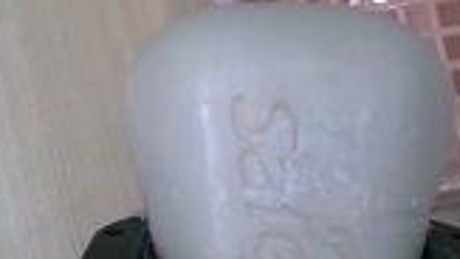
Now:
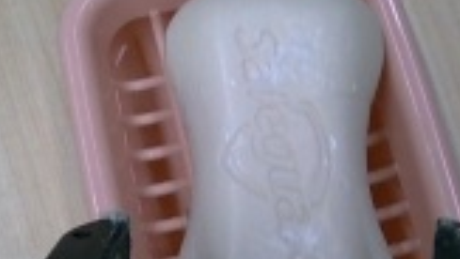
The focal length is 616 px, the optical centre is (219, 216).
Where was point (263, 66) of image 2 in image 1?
moved
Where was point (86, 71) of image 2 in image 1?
out of view
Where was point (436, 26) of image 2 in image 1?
out of view
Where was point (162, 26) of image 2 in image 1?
out of view
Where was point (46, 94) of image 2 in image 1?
out of view
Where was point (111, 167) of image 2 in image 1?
out of view
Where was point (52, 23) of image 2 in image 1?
out of view
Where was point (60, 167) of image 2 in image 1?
out of view
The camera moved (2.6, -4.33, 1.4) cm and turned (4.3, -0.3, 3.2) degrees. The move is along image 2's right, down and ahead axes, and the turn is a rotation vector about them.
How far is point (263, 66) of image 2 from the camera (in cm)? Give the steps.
Match in image 1: it moved, so can't triangulate
Estimated depth ~ 13.0 cm
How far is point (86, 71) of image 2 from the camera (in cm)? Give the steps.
Match in image 1: out of view, so can't triangulate
Estimated depth ~ 14.8 cm
